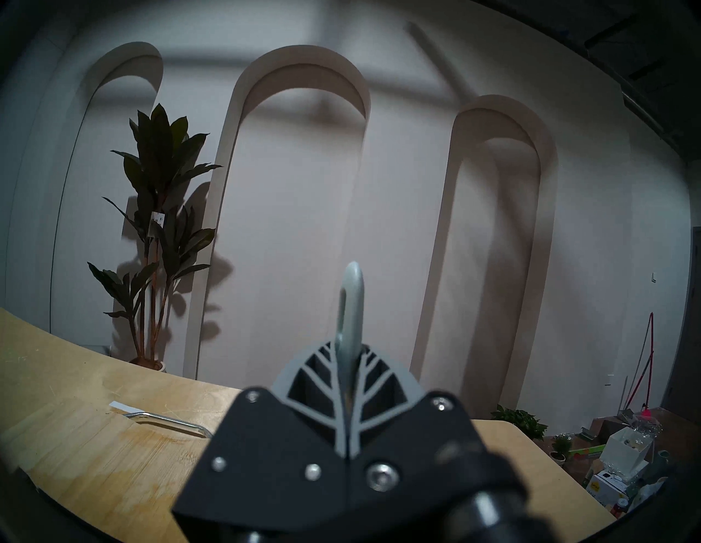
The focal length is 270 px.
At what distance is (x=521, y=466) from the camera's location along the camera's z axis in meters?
0.276

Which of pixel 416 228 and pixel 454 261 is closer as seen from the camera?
pixel 416 228

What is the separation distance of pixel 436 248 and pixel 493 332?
0.715 m

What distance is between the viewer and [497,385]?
177.7 cm

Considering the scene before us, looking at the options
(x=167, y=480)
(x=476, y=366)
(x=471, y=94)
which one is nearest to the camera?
(x=167, y=480)

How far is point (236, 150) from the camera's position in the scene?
1.599 m

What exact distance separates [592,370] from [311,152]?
250.0 cm

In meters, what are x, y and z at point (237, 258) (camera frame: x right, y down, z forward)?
(-0.675, -0.083, 1.623)

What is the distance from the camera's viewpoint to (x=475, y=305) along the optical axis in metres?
1.745

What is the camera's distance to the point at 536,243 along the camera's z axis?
1.710 meters

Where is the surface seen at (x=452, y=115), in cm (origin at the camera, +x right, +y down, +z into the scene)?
(63.2, -94.0, 149.8)

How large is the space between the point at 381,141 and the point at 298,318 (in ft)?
3.803

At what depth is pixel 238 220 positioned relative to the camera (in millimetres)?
1616

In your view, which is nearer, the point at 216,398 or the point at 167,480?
the point at 167,480

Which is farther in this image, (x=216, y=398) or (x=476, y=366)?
(x=476, y=366)

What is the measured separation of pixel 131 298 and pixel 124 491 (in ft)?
4.660

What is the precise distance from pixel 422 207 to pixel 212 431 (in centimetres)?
146.6

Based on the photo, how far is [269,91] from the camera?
1.598 m

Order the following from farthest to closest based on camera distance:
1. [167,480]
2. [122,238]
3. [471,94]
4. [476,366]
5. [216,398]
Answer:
[476,366]
[471,94]
[122,238]
[216,398]
[167,480]

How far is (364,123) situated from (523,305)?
1621mm

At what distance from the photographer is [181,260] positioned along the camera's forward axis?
1349 millimetres

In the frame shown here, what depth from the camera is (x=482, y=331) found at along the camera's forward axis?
175.4cm

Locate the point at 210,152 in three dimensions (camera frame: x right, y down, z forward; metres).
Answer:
(-0.756, -0.665, 1.396)
